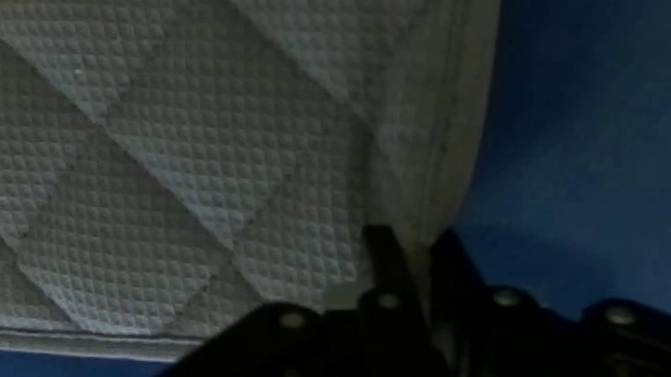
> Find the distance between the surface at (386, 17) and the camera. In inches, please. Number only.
6.9
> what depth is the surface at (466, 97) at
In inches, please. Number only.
7.0
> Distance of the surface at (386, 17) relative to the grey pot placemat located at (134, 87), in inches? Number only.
2.9
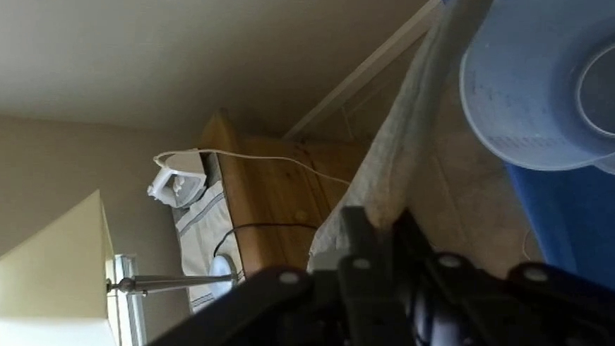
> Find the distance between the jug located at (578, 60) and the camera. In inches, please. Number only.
16.5
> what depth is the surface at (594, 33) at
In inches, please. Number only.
15.9
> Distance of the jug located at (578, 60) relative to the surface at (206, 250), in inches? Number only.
46.1
